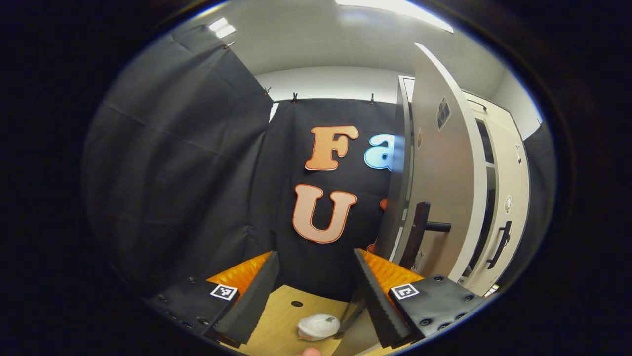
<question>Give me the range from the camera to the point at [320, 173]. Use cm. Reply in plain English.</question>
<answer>In this image, the depth of the point at [320, 173] is roughly 83.3 centimeters.</answer>
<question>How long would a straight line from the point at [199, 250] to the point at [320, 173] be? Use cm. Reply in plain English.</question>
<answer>The vector from the point at [199, 250] to the point at [320, 173] has a length of 74.9 centimeters.</answer>
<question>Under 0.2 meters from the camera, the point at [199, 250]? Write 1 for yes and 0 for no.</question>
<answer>0</answer>
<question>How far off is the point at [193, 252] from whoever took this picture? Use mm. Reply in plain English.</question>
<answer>The point at [193, 252] sits 460 millimeters from the camera.</answer>
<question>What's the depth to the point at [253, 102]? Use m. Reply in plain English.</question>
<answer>From where the picture was taken, the point at [253, 102] is about 0.776 meters away.</answer>
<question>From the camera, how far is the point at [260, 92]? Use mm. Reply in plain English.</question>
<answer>The distance between the lens and the point at [260, 92] is 818 millimeters.</answer>
